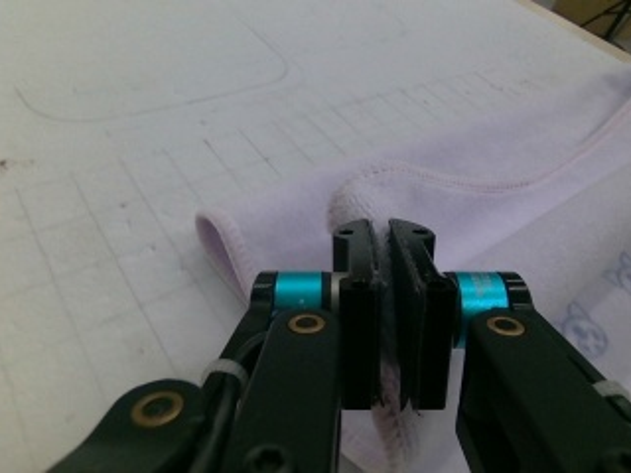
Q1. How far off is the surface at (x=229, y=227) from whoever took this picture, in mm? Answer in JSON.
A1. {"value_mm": 135}

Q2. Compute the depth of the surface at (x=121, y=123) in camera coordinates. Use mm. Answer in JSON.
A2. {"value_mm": 209}

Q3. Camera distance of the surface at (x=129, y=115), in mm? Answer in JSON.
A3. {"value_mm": 214}

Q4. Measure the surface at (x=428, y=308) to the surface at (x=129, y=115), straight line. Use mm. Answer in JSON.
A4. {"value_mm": 190}

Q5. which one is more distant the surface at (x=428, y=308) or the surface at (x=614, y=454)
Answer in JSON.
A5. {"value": "surface at (x=428, y=308)"}

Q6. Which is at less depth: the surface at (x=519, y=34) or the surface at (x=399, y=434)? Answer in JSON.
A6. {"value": "surface at (x=399, y=434)"}

